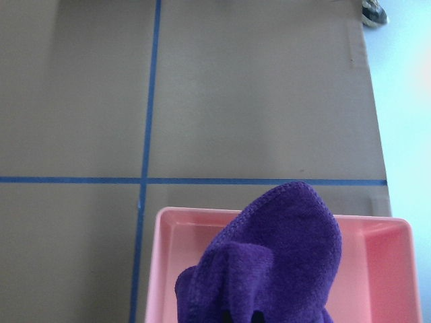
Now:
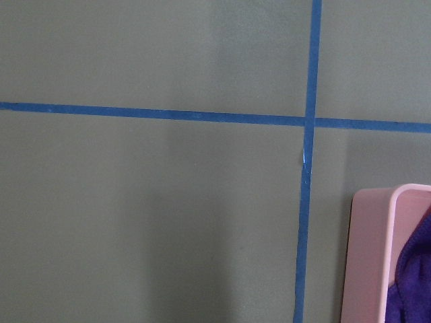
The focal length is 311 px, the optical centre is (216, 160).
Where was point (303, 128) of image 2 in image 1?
[139, 185]
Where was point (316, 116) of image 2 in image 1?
[147, 176]
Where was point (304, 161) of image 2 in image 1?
[139, 207]
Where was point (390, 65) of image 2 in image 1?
[193, 144]
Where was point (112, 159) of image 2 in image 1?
[3, 213]
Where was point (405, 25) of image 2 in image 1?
[201, 121]
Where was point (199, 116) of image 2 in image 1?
[69, 180]
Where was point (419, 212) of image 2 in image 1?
[213, 236]
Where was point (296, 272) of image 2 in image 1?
[133, 286]
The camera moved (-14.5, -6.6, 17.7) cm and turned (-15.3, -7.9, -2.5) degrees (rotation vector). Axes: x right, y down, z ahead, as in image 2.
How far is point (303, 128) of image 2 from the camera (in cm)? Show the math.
Same point in image 1: (139, 185)
Lens distortion: small
Corrected for the turn = (139, 185) rotated by (15.3, 7.9, 2.5) degrees = (183, 99)
Shift in x = 183 - 303 = -120 px
Pixels from centre = 183 - 216 = -33 px
Depth = (focal length · move right - pixels from centre · move ahead) / shift = (311 · (-14.5) - (-33) · 17.7) / (-120) = (-4509.5 - (-584.1)) / (-120) = -3925.4 / (-120) = 32.7 cm
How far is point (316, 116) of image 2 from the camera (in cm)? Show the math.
Same point in image 1: (147, 176)
Lens distortion: small
Corrected for the turn = (147, 176) rotated by (15.3, 7.9, 2.5) degrees = (191, 90)
Shift in x = 191 - 316 = -125 px
Pixels from centre = 191 - 216 = -25 px
Depth = (focal length · move right - pixels from centre · move ahead) / shift = (311 · (-14.5) - (-25) · 17.7) / (-125) = (-4509.5 - (-442.5)) / (-125) = -4067 / (-125) = 32.5 cm
